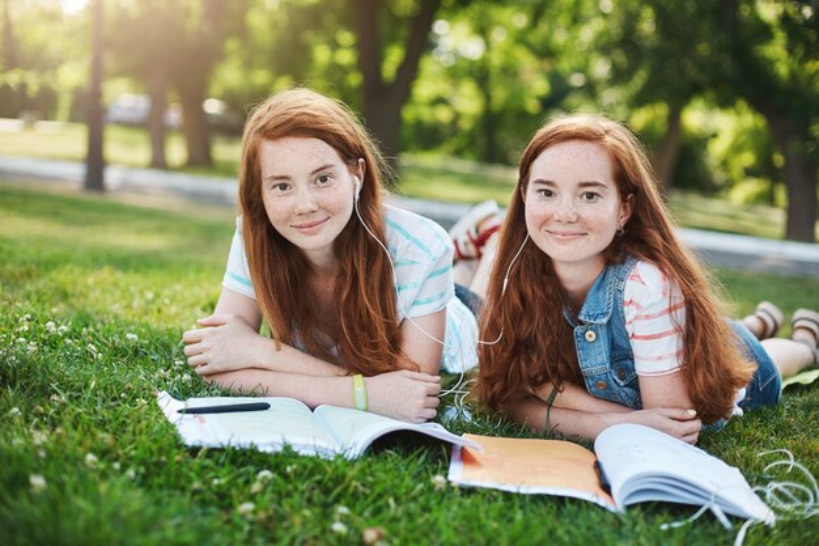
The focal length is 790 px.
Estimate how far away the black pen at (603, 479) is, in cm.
272.7
